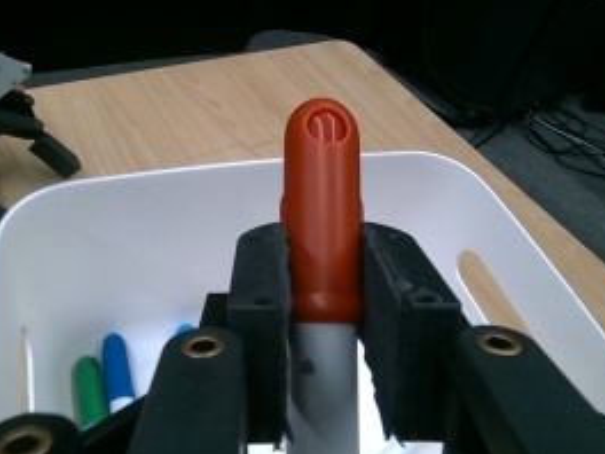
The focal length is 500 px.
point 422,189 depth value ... 0.32 meters
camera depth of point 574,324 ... 0.25 meters
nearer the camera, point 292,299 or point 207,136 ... Point 292,299
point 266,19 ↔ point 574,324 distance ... 1.29 meters
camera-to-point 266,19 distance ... 1.35 meters
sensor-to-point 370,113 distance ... 0.58 meters
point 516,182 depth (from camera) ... 1.66 meters
